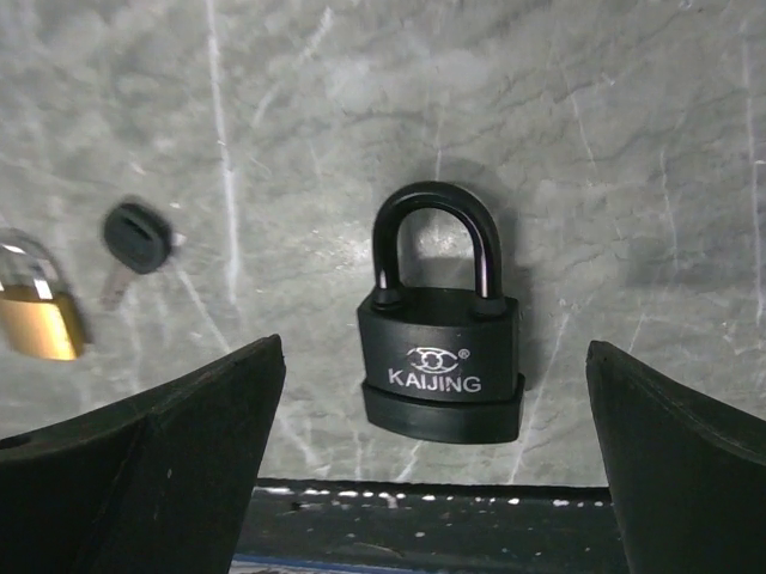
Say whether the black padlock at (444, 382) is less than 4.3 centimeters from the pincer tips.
Yes

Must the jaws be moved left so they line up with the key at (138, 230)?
Yes

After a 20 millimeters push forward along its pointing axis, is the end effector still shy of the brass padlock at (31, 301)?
Yes

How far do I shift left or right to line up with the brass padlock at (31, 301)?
Left: 18 centimeters

